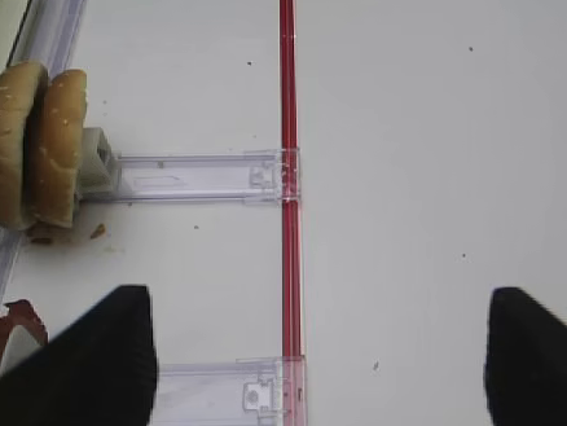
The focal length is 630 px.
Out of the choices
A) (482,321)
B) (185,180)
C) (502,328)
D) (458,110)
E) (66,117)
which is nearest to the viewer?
(502,328)

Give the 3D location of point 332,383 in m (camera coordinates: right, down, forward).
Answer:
(0.026, 0.089, 0.338)

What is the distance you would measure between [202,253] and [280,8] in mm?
222

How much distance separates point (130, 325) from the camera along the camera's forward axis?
10.7 cm

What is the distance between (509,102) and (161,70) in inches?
9.90

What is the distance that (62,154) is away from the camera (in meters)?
0.328

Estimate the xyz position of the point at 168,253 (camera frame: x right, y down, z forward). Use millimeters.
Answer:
(-67, 23, 380)

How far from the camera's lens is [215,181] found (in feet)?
1.330

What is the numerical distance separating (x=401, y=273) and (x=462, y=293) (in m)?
0.036

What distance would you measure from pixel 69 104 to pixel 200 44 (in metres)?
0.164

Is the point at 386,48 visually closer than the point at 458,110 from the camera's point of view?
No

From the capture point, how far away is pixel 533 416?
0.097 metres

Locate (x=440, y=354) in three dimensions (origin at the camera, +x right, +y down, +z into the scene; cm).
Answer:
(8.5, 7.6, 34.5)

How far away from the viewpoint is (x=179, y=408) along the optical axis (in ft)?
1.094

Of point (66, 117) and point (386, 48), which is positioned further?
point (386, 48)

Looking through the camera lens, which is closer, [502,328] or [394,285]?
[502,328]

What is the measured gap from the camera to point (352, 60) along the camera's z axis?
1.517 feet

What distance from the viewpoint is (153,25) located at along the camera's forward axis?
0.483 metres

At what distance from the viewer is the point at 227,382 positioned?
34.0 centimetres

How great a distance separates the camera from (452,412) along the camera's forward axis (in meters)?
0.330

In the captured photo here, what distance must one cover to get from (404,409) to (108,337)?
260 mm

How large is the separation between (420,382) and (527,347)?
25.2 cm

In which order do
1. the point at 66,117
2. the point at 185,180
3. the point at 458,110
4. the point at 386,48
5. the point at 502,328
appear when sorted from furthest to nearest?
the point at 386,48
the point at 458,110
the point at 185,180
the point at 66,117
the point at 502,328
